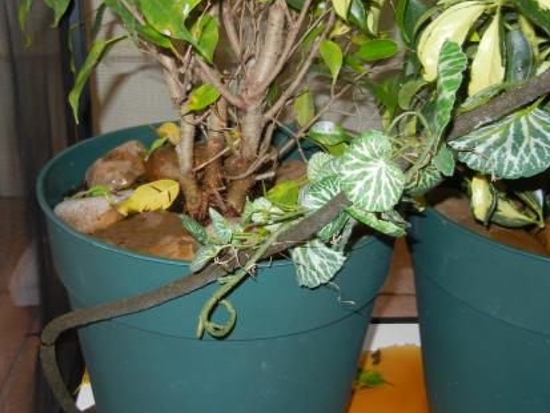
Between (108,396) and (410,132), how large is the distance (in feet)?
1.47

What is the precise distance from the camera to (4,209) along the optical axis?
2.43 ft

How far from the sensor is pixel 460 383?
0.78 meters

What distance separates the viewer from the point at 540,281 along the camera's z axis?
2.11 ft

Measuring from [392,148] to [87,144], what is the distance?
1.64 ft

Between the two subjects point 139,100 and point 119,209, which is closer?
point 119,209

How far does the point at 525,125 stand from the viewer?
49 centimetres

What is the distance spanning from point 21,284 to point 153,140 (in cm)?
25

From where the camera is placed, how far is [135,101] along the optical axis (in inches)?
43.7

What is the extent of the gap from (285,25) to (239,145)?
0.15 meters

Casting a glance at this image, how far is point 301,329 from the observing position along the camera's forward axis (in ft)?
2.15

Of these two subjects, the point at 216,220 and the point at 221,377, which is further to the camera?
the point at 221,377

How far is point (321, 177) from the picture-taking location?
0.54m

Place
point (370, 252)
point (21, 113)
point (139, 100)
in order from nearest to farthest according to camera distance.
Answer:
point (370, 252), point (21, 113), point (139, 100)

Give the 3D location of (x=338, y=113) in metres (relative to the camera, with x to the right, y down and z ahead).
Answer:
(0.10, -0.14, 1.02)

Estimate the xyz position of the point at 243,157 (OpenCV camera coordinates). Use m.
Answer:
(-0.04, -0.06, 0.77)

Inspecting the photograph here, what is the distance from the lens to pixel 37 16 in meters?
0.83

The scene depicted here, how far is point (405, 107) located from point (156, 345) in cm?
35

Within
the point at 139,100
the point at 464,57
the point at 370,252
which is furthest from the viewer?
the point at 139,100

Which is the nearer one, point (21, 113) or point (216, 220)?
point (216, 220)

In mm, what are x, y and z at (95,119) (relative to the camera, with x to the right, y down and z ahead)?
(-306, -148, 1125)

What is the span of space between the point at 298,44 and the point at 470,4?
190 mm

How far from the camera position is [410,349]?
1055 millimetres
